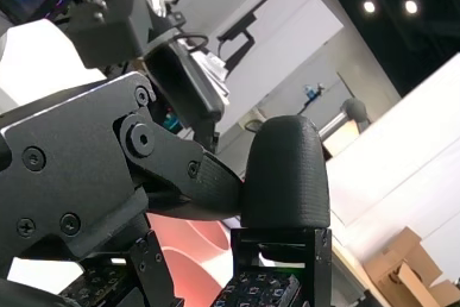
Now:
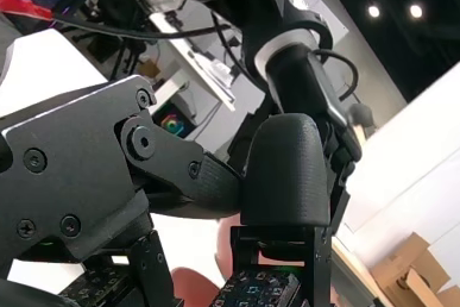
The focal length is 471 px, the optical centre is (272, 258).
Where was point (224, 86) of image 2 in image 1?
[218, 80]
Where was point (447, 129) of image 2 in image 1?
[440, 124]
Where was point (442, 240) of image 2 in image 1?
[435, 235]
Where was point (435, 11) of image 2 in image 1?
[430, 7]
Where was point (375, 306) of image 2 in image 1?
[365, 297]
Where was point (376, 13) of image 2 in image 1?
[371, 8]
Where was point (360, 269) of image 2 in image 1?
[353, 263]
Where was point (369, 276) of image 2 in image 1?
[361, 270]
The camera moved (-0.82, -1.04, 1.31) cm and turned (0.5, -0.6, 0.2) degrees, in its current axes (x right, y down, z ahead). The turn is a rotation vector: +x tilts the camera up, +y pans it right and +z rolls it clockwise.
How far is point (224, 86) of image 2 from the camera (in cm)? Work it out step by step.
Same point in image 1: (218, 80)
Lens distortion: small
With the camera's turn undone = (218, 80) rotated by (-0.5, 0.6, -0.2) degrees = (223, 85)
Parallax in x = 223 − 224 = -1 px, too small to triangulate
Depth ≈ 208.7 cm
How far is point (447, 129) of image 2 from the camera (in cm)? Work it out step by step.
Same point in image 1: (440, 124)
Lens distortion: small
With the camera's turn undone = (440, 124) rotated by (-0.5, 0.6, -0.2) degrees = (445, 127)
Parallax in x = 445 − 447 = -2 px, too small to triangulate
Depth ≈ 226.1 cm
